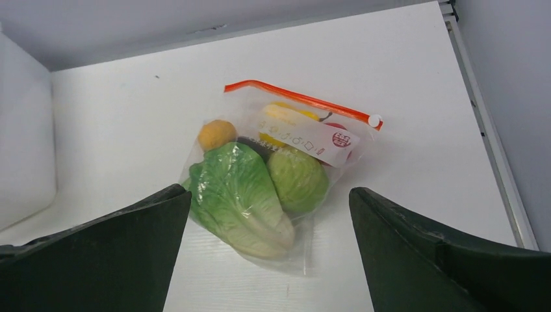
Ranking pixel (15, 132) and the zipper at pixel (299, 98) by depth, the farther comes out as pixel (15, 132).
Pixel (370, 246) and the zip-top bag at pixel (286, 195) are 23.6 cm apart.
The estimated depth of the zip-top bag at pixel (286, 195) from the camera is 35.2 cm.
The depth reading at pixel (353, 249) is 39.6 cm.
